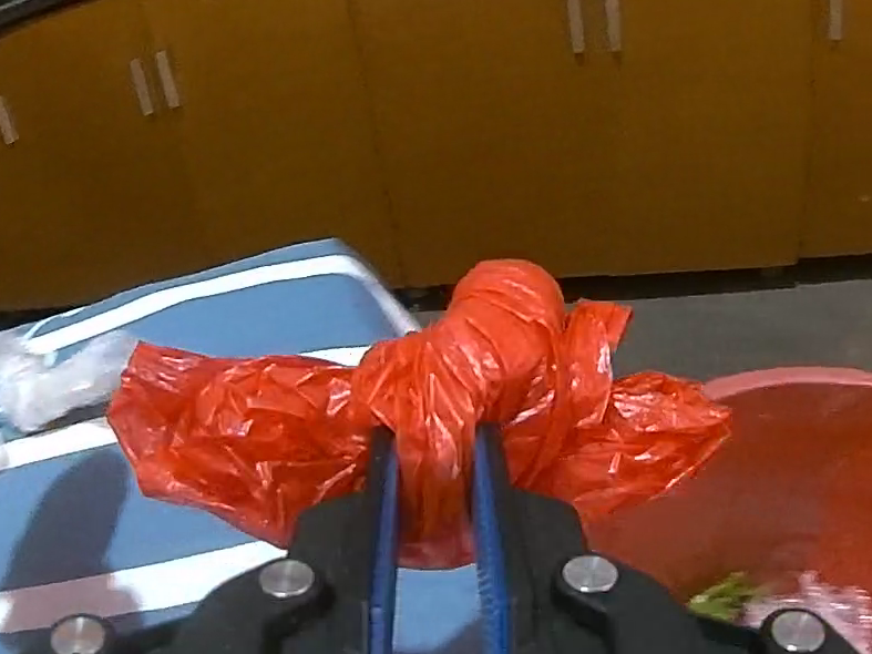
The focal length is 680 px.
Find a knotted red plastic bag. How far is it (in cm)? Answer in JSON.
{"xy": [258, 439], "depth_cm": 12.8}
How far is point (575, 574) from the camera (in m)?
0.078
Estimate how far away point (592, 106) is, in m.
1.067
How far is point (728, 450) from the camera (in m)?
0.352
